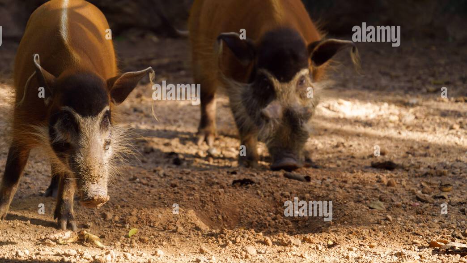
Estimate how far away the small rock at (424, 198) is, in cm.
538.3
